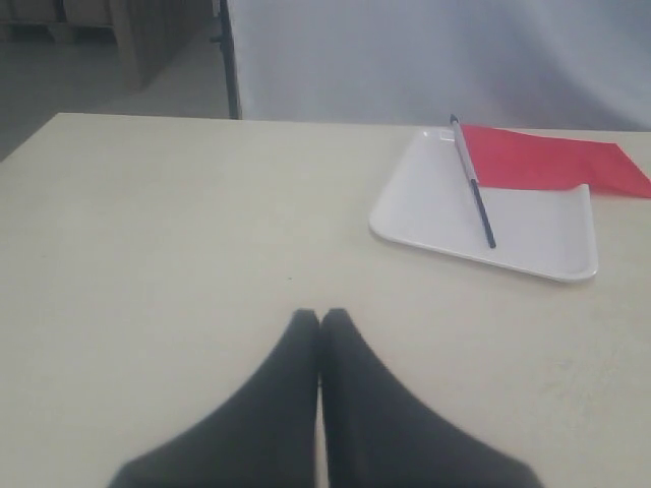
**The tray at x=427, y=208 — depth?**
49.6 cm

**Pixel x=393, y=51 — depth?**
86.2 cm

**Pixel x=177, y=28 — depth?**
302.2 cm

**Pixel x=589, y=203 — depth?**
50.1 cm

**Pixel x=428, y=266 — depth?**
42.6 cm

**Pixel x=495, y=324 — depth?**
37.1 cm

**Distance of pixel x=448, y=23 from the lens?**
83.2 cm

